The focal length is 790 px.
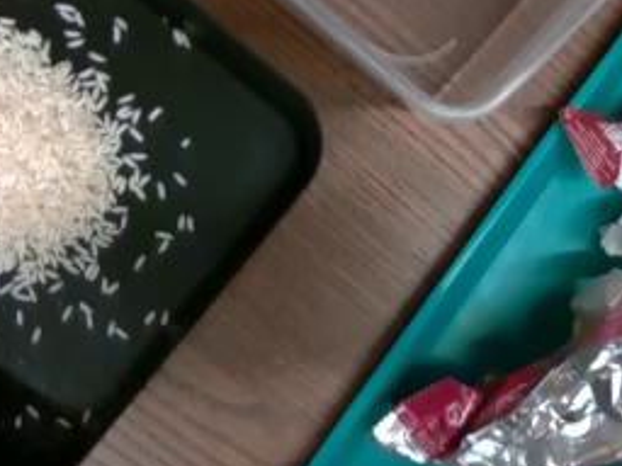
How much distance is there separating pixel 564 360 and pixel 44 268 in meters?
0.21

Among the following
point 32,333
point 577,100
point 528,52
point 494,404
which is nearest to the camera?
point 528,52

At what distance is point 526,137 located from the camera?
0.34m

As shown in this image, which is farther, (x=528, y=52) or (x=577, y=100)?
(x=577, y=100)

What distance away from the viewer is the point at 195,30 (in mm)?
332

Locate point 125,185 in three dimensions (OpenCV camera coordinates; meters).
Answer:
(-0.071, -0.019, 0.337)

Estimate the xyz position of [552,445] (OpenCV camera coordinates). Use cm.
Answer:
(9.4, 8.3, 29.4)

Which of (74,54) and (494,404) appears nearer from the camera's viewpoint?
(494,404)

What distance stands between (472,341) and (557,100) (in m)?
0.11

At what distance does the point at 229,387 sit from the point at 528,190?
5.97 inches

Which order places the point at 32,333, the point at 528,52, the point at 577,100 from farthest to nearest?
the point at 32,333
the point at 577,100
the point at 528,52

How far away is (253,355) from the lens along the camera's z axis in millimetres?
344

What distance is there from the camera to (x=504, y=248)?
13.23 inches

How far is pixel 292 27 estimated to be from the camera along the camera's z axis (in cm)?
33.4

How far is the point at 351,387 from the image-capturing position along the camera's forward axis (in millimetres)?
344

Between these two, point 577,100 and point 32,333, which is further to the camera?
point 32,333

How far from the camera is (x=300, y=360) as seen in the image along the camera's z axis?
0.34 meters

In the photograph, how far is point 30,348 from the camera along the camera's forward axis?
0.34 m

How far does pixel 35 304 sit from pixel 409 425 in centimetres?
15.6

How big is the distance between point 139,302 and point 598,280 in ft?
0.62

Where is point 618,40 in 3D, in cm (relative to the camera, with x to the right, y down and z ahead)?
(12.9, -8.2, 31.7)

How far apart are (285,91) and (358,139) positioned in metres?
0.04

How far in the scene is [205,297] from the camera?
0.34 metres
